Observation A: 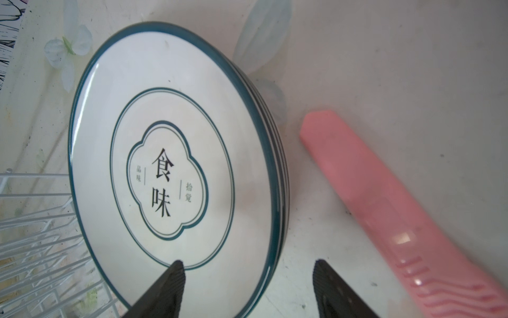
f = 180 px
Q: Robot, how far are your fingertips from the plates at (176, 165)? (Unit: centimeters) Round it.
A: about 8 cm
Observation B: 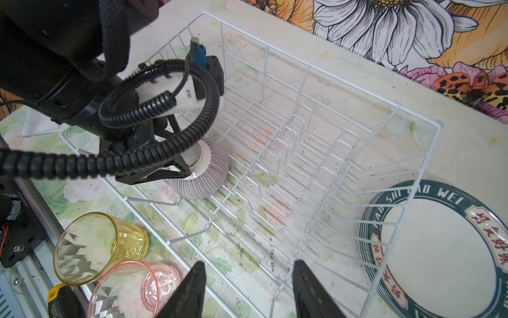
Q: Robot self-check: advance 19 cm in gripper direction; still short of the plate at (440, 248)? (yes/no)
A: no
